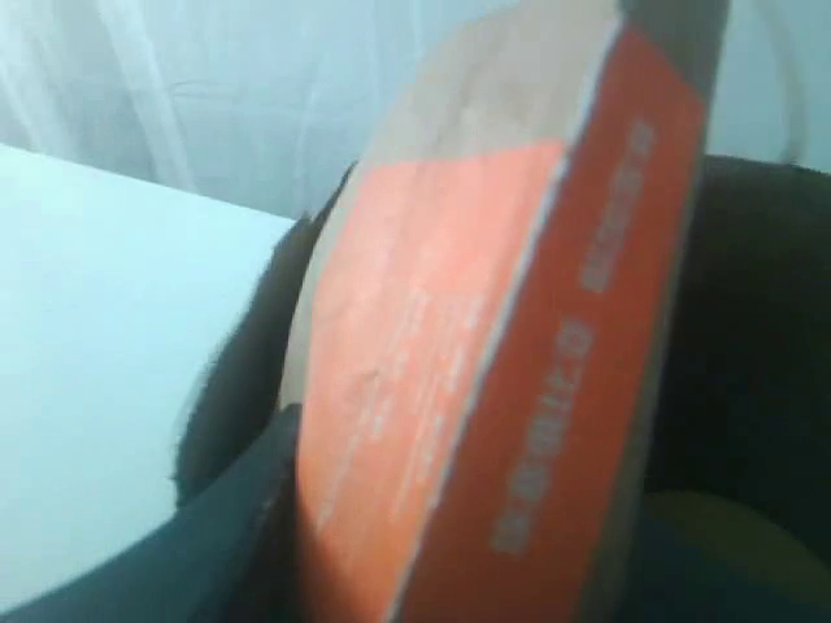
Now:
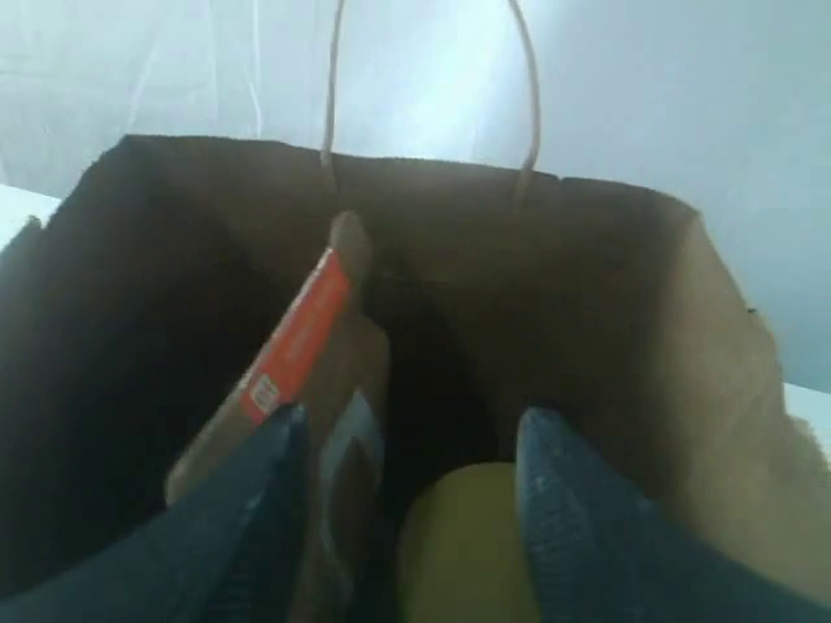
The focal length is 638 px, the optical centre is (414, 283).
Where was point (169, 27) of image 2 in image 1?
[339, 48]
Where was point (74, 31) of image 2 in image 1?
[255, 57]
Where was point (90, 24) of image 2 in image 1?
[269, 49]
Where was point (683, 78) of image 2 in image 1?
out of view
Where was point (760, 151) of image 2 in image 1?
out of view
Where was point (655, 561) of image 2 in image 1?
on the gripper
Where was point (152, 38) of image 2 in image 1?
[323, 59]
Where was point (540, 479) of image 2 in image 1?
on the gripper
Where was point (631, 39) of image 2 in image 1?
out of view
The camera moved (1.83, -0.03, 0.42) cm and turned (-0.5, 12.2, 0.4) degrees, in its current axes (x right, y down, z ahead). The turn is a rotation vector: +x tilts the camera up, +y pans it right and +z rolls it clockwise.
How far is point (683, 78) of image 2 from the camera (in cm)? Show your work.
In image 1: out of view, so can't triangulate
Estimated depth ≈ 49.3 cm
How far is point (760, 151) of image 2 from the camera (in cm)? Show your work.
In image 1: out of view, so can't triangulate
Estimated depth ≈ 51.5 cm
